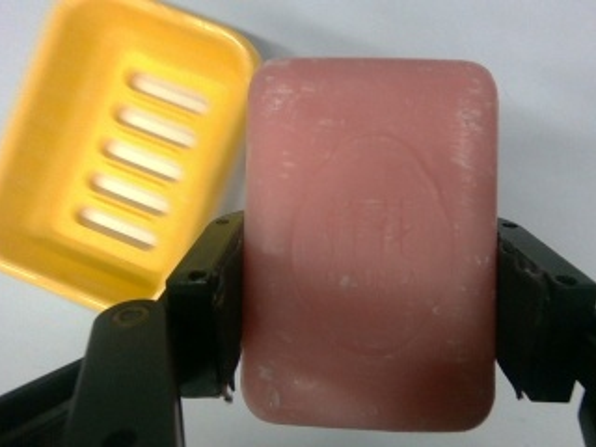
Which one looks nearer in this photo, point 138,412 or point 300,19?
point 138,412

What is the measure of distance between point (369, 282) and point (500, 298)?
0.085 feet

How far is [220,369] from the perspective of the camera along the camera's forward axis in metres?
0.069

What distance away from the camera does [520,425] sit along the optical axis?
194 mm

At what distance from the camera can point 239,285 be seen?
0.076m

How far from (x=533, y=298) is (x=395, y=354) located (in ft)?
0.081

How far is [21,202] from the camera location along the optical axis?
7.34 inches

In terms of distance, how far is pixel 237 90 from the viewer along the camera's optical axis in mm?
180

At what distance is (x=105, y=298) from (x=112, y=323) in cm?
12.8

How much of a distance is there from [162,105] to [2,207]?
8.2 cm

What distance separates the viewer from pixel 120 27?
0.186 m

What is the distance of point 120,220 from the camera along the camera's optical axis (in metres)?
0.198

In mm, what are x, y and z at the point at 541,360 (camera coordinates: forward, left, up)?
(66, -41, -23)

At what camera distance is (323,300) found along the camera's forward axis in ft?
0.234

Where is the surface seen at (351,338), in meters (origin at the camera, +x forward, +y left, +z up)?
(0.071, -0.009, -0.020)

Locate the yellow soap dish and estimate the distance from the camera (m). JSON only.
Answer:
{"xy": [101, 159], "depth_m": 0.198}

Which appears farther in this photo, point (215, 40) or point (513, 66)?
point (513, 66)
